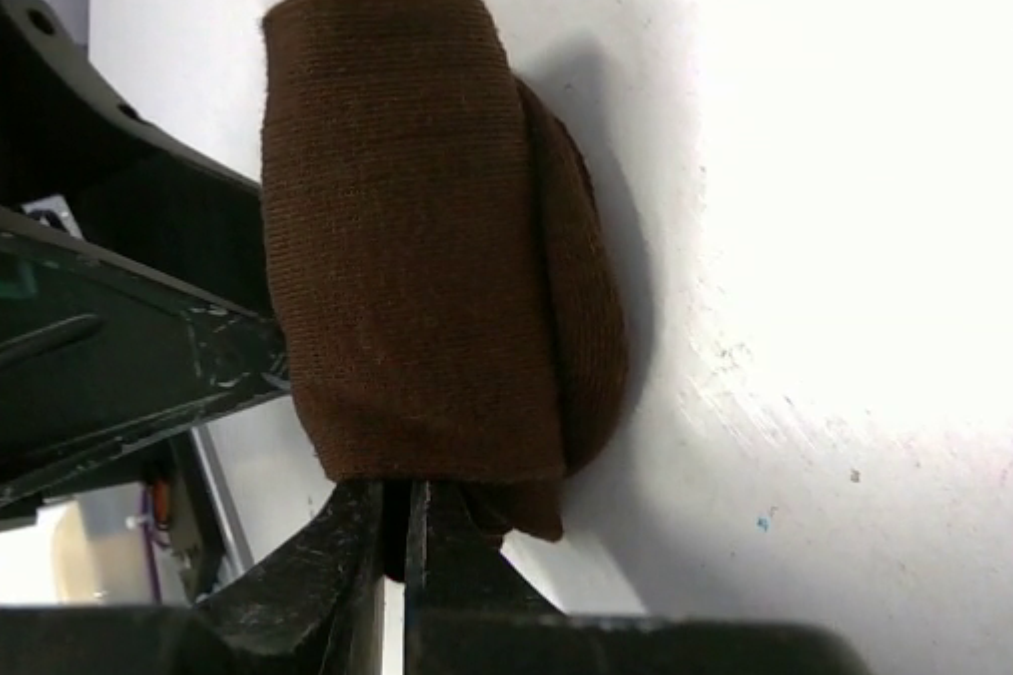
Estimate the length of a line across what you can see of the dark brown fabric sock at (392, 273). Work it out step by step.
True size ~ 5.2 cm
Opposite edges: (275, 298), (598, 231)
Size in pixels = sqrt((598 - 275)**2 + (298 - 231)**2) = 330 px
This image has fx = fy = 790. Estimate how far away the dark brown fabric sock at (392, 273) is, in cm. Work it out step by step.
Depth = focal length * true size / size in pixels = 790 * 5.2 / 330 = 12.4 cm
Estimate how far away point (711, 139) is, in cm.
11.2
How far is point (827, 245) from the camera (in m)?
0.10
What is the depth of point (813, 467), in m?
0.11
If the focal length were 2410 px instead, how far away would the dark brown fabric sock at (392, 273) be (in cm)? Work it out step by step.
Depth = focal length * true size / size in pixels = 2410 * 5.2 / 330 = 38.0 cm
